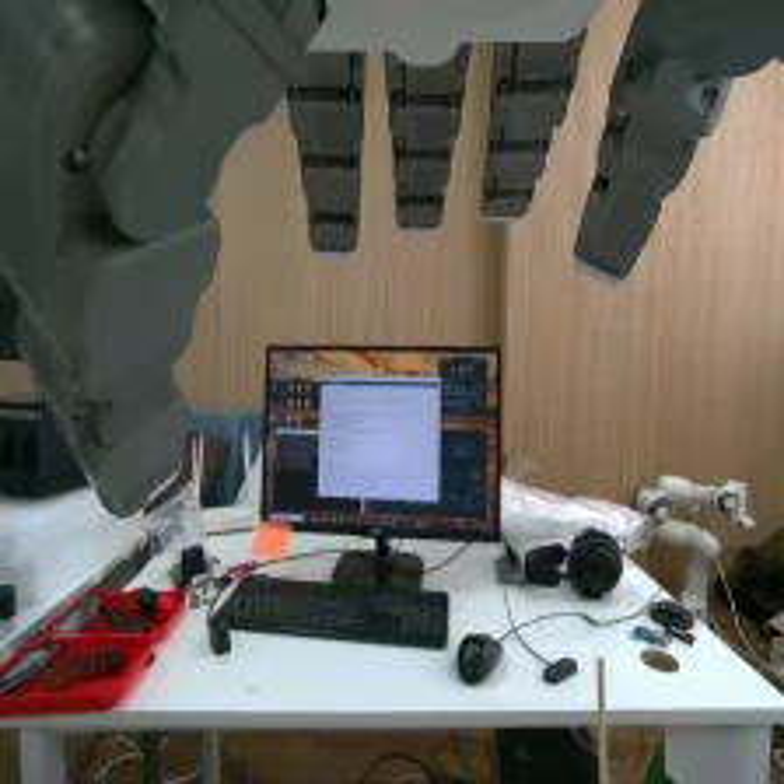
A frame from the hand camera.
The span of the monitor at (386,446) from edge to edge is 20.5 inches.
